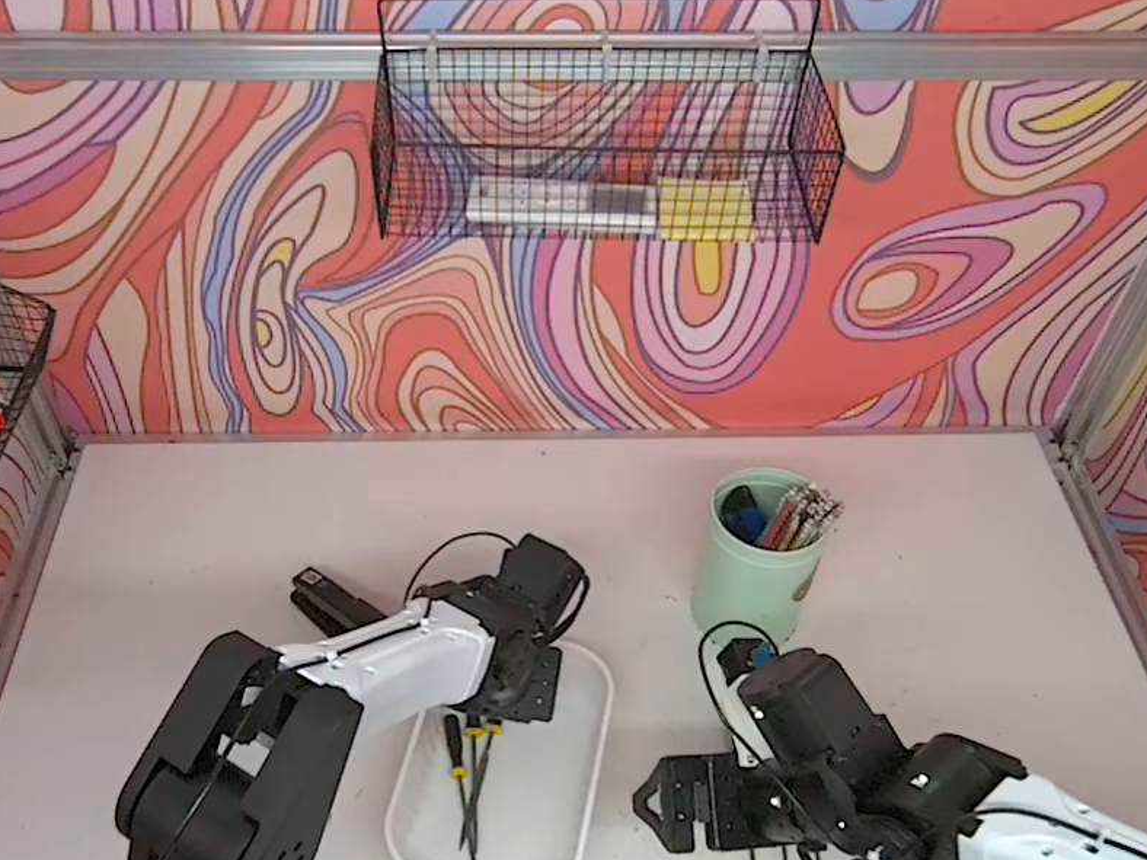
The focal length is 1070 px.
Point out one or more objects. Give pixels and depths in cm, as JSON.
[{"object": "pens in cup", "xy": [807, 510], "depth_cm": 91.8}]
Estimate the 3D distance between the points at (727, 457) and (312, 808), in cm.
79.9
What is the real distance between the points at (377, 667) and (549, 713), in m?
0.320
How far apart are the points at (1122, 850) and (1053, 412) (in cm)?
86.6
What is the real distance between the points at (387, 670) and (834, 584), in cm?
66.0
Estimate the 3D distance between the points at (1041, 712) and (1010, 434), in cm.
39.2
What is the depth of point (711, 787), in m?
0.735
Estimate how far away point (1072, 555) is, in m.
1.135
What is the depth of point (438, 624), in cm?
70.0
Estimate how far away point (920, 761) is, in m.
0.628
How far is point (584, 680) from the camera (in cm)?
97.1
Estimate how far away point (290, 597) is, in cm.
108.1
